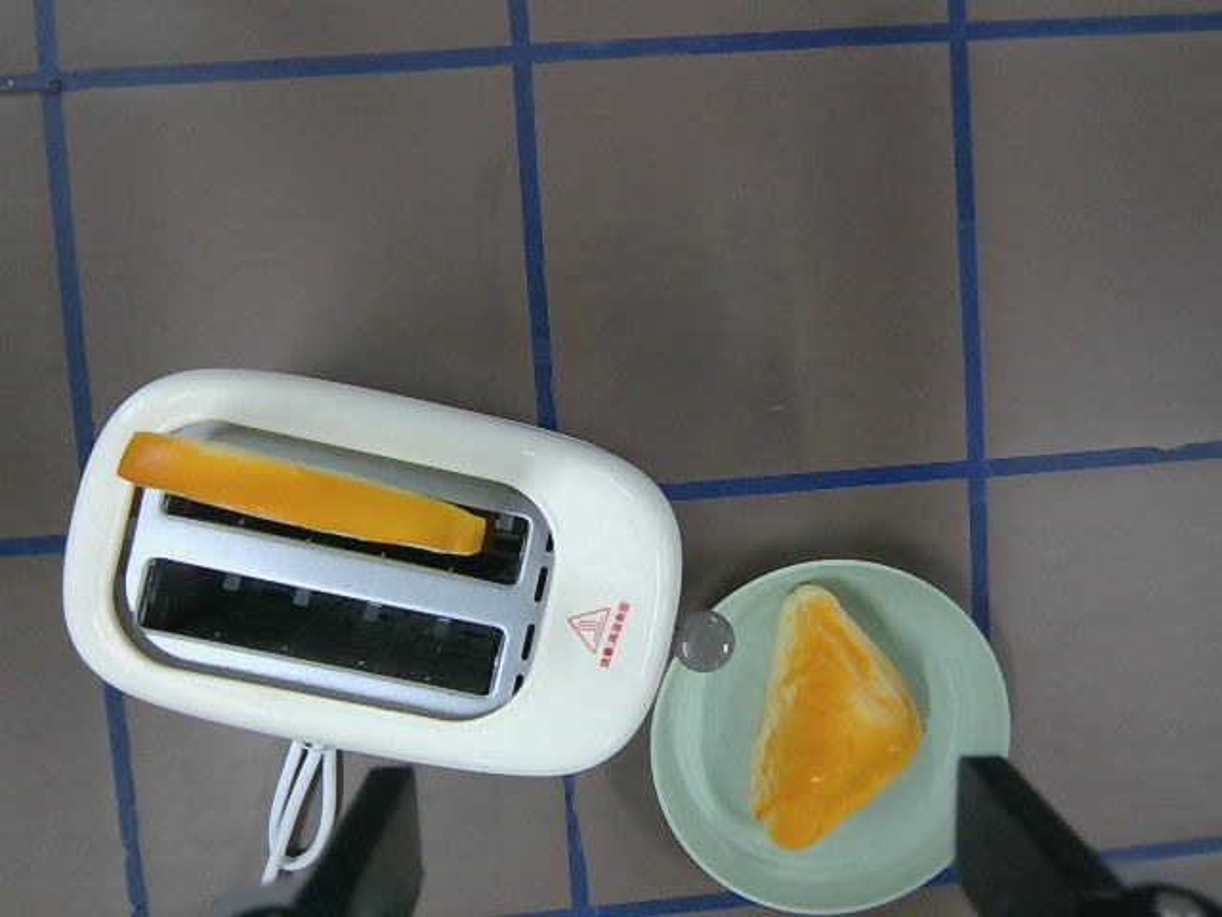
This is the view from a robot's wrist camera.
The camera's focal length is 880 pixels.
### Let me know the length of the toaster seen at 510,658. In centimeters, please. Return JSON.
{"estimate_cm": 22.0}

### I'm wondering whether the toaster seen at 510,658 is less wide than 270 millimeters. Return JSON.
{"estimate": true}

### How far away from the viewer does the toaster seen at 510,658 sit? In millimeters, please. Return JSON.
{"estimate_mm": 329}

